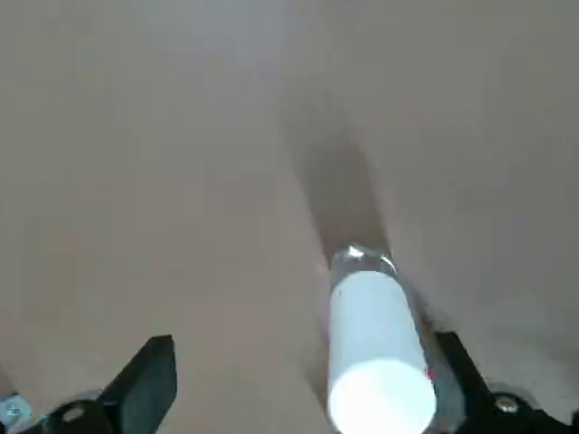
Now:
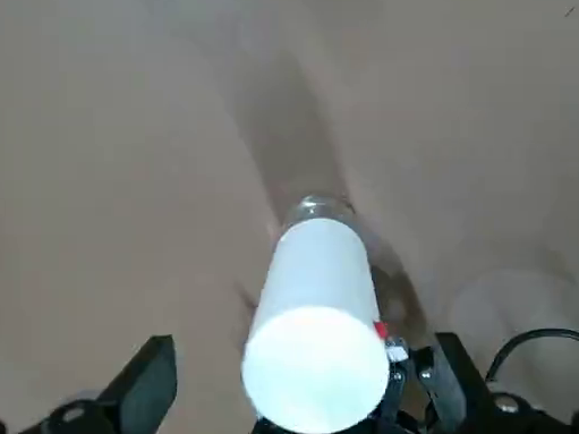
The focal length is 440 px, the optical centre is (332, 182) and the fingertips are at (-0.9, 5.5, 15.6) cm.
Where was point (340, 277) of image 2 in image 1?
[397, 331]
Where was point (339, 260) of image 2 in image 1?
[394, 314]
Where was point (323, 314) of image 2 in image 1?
[389, 365]
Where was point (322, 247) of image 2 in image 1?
[376, 301]
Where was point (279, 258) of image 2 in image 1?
[342, 309]
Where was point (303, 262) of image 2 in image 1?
[367, 316]
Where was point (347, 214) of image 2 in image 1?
[391, 266]
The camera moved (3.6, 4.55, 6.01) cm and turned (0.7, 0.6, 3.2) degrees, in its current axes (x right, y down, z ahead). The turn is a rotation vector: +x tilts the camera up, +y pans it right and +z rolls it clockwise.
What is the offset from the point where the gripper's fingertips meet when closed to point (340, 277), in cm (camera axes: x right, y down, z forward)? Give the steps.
Same point in image 1: (397, 331)
Lens distortion: small
Corrected for the turn = (397, 331) rotated by (-0.7, -0.6, -3.2) degrees = (401, 333)
Parallax in x = 401 - 340 = 61 px
Pixels from centre = 401 - 332 = 69 px
Depth = (focal length * move right - pixels from centre * move ahead) / parallax = (440 * 3.6 - 69 * 6.01) / 61 = (1584 - 414.69) / 61 = 1169.31 / 61 = 19.2 cm
Right of the camera = (x - centre x) * depth / focal length = (340 - 332) * 19.2 / 440 = 0.3 cm
Down from the camera = (y - centre y) * depth / focal length = (277 - 182) * 19.2 / 440 = 4.1 cm
From the fingertips = (right, down, depth) - fingertips = (0.3, 4.1, 19.2) - (-0.9, 5.5, 15.6) = (1.2, -1.4, 3.6) cm
Between the fingers? no
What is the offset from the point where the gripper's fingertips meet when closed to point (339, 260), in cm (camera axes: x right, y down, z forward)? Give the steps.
Same point in image 1: (394, 314)
Lens distortion: small
Corrected for the turn = (394, 314) rotated by (-0.7, -0.6, -3.2) degrees = (397, 316)
Parallax in x = 397 - 339 = 58 px
Pixels from centre = 397 - 332 = 65 px
Depth = (focal length * move right - pixels from centre * move ahead) / parallax = (440 * 3.6 - 65 * 6.01) / 58 = (1584 - 390.65) / 58 = 1193.35 / 58 = 20.6 cm
Right of the camera = (x - centre x) * depth / focal length = (339 - 332) * 20.6 / 440 = 0.3 cm
Down from the camera = (y - centre y) * depth / focal length = (260 - 182) * 20.6 / 440 = 3.7 cm
From the fingertips = (right, down, depth) - fingertips = (0.3, 3.7, 20.6) - (-0.9, 5.5, 15.6) = (1.2, -1.8, 5.0) cm
Between the fingers? no
